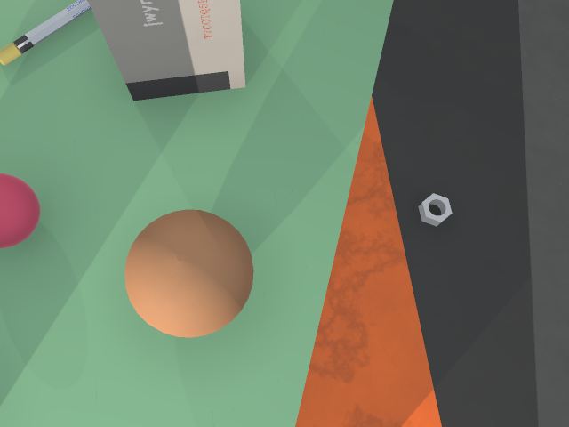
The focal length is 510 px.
1. Find the real distance, not the image one, between the ball at pixel (x=188, y=273) and pixel (x=22, y=215).
Options: 188 mm | 39 mm | 111 mm | 66 mm
111 mm
2. Say the depth of the nut at pixel (x=438, y=202).
Options: 613 mm | 1048 mm
613 mm
3. does the camera sit more than 200 mm from pixel (x=22, y=215)
Options: Yes | No
Yes
4. Range to pixel (x=228, y=269)?
Options: 111 mm | 538 mm | 245 mm
245 mm
